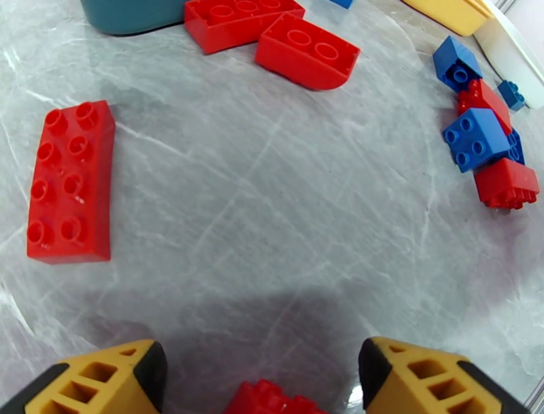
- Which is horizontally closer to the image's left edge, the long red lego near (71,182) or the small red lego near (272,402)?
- The long red lego.
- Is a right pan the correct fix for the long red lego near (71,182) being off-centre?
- No.
